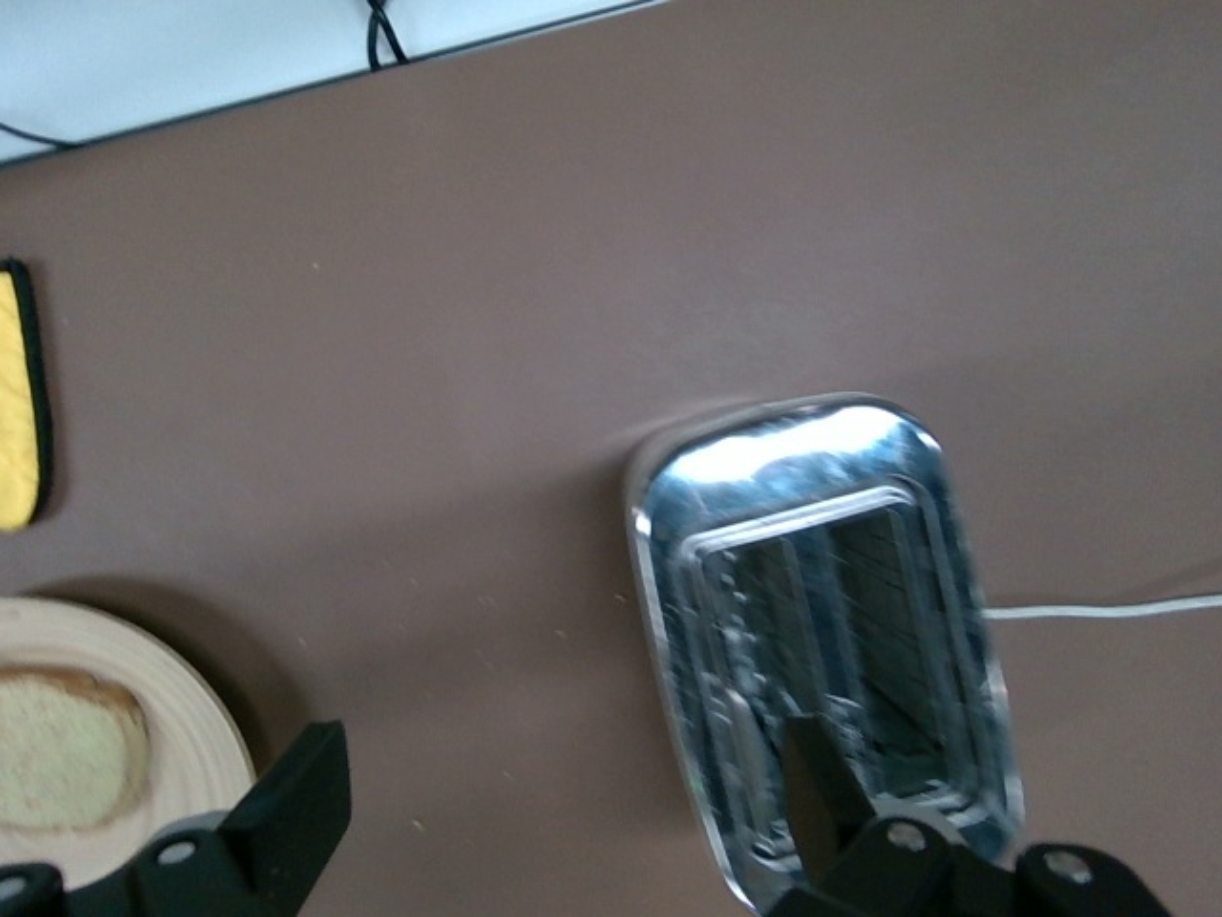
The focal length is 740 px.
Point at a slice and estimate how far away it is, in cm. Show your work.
Pixel: (73, 730)
Endpoints: (75, 669), (75, 828)
Size in the image = 828 − 669 = 159 px
True size ≈ 11.1 cm
Depth = focal length × true size / size in the image = 740 × 11.1 / 159 = 51.7 cm
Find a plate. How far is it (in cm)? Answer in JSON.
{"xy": [201, 772], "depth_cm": 49.7}
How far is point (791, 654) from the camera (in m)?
0.364
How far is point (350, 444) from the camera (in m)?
0.513
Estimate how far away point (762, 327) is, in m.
0.514
